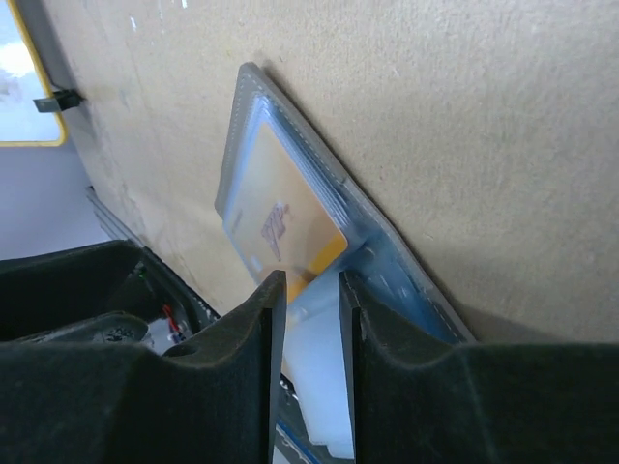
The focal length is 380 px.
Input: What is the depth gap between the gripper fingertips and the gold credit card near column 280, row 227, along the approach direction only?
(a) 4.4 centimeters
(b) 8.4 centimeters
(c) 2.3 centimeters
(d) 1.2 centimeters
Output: (c) 2.3 centimeters
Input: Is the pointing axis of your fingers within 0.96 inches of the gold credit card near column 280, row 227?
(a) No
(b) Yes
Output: (b) Yes
